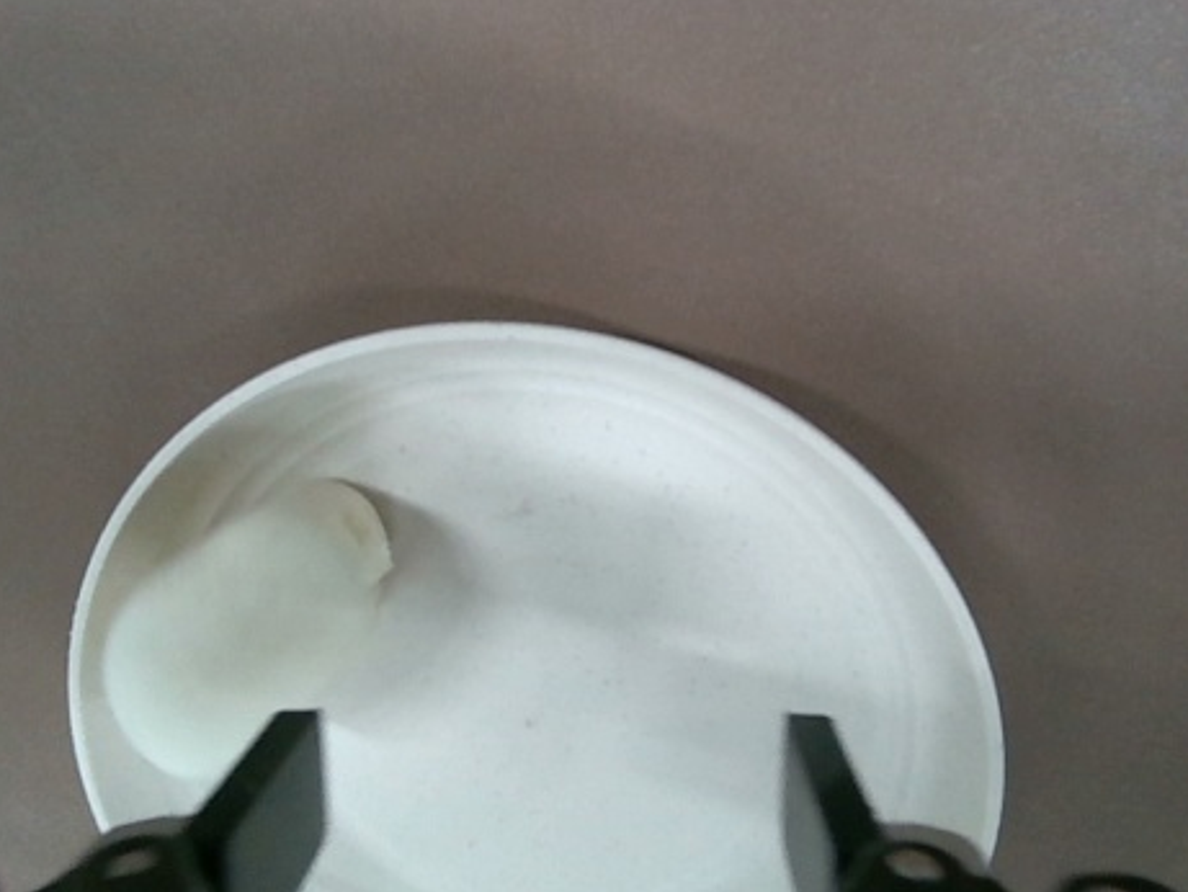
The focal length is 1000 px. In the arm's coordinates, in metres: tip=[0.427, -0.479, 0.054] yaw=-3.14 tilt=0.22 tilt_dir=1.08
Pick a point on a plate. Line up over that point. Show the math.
Plate: at (648, 568)
Spot straight below the gripper: (593, 624)
Offset right in the picture ≈ 0.012 m
Offset up in the picture ≈ 0.014 m
Picture right, in the arm's axes = (cos(yaw), sin(yaw)) = (cos(-3.14), sin(-3.14)) = (-1.000, -0.002)
Picture up, in the arm's axes = (-sin(yaw), cos(yaw)) = (0.002, -1.000)
Move = offset right * picture right + offset up * picture up = 0.012 * (-1.000, -0.002) + 0.014 * (0.002, -1.000) = (-0.012, -0.014) m
Goal = tip + move = (0.427, -0.479) + (-0.012, -0.014) = (0.415, -0.493) m
Length of the move = sqrt((-0.012)^2 + (-0.014)^2) = 0.018 m
Lined up already (within 0.02 m)? 0.018 < 0.02, so yes
